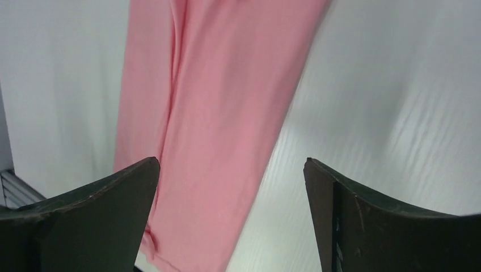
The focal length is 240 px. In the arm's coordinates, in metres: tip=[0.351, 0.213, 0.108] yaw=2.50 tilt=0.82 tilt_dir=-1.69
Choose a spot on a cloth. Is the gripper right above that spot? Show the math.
Cloth: pixel (216, 52)
Where the gripper would land: (278, 137)
Gap right in the image ≈ -0.065 m
Gap up in the image ≈ 0.080 m
Image right, in the arm's axes = (cos(yaw), sin(yaw)) = (cos(2.50), sin(2.50)) = (-0.801, 0.598)
Image up, in the arm's axes = (-sin(yaw), cos(yaw)) = (-0.598, -0.801)
Move = gap right × image right + gap up × image up = -0.065 × (-0.801, 0.598) + 0.080 × (-0.598, -0.801) = (0.004, -0.103) m
Target = tip + move = (0.351, 0.213) + (0.004, -0.103) = (0.355, 0.110) m
Distance to move = √(0.004² + (-0.103)²) = 0.103 m
Lined up (within 0.02 m)? 0.103 ≥ 0.02, so no
